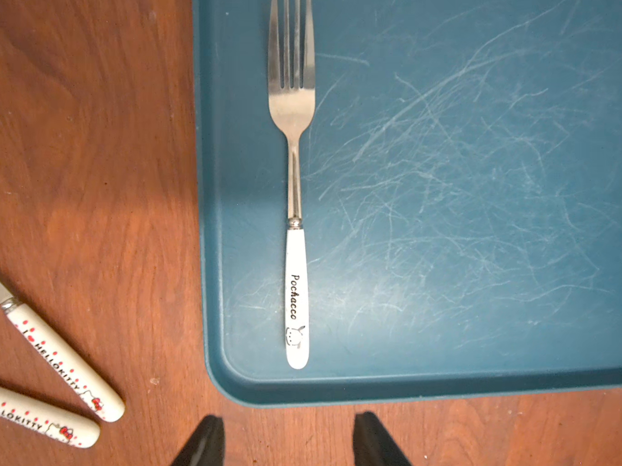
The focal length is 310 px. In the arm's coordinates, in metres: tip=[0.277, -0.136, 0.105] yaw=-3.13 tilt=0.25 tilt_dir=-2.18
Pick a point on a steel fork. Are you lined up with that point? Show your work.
Steel fork: at (290, 75)
Spot straight below the gripper: (271, 293)
Error right in the image ≈ 0.012 m
Error up in the image ≈ 0.109 m
Image right, in the arm's axes = (cos(yaw), sin(yaw)) = (cos(-3.13), sin(-3.13)) = (-1.000, -0.012)
Image up, in the arm's axes = (-sin(yaw), cos(yaw)) = (0.012, -1.000)
Move = error right × image right + error up × image up = 0.012 × (-1.000, -0.012) + 0.109 × (0.012, -1.000) = (-0.011, -0.109) m
New position = tip + move = (0.277, -0.136) + (-0.011, -0.109) = (0.266, -0.245) m
Length of the move = √((-0.011)² + (-0.109)²) = 0.110 m
Lined up (within 0.02 m)? 0.110 ≥ 0.02, so no
